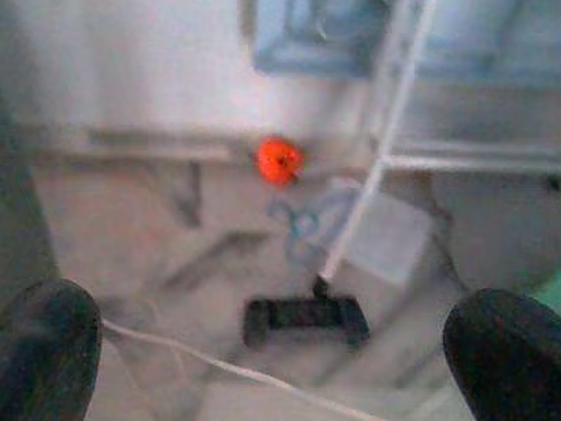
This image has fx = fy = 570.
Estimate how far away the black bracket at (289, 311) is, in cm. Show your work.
Actual size ≈ 19.7 cm
Edges: (244, 311), (362, 311)
Apparent size = 362 - 244 = 118 px
Distance from the camera = focal length · actual size / apparent size = 570 · 19.7 / 118 = 95.2 cm
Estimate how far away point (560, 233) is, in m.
0.97
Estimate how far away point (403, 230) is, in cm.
108.4
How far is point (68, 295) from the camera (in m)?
0.09
